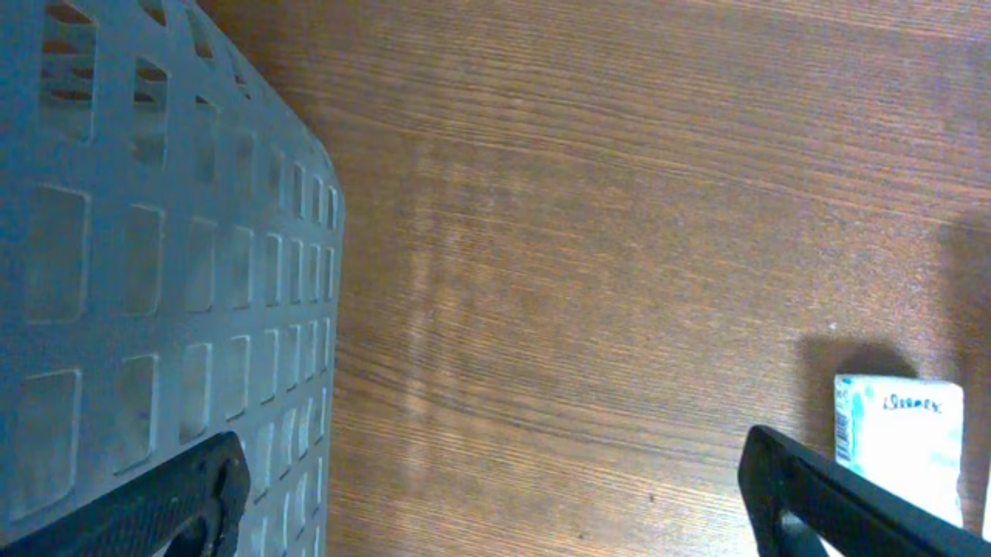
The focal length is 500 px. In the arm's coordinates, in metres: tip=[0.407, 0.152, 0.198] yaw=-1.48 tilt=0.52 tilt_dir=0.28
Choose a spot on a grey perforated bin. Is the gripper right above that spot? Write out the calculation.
Grey perforated bin: pixel (174, 201)
Going straight down, the gripper lands at: (532, 353)
Gap right in the image ≈ -0.089 m
Gap up in the image ≈ 0.056 m
Image right, in the arm's axes = (cos(yaw), sin(yaw)) = (cos(-1.48), sin(-1.48)) = (0.091, -0.996)
Image up, in the arm's axes = (-sin(yaw), cos(yaw)) = (0.996, 0.091)
Move = gap right × image right + gap up × image up = -0.089 × (0.091, -0.996) + 0.056 × (0.996, 0.091) = (0.048, 0.094) m
Goal = tip + move = (0.407, 0.152) + (0.048, 0.094) = (0.455, 0.246) m
Length of the move = √(0.048² + 0.094²) = 0.106 m
Lined up (within 0.02 m)? 0.106 ≥ 0.02, so no
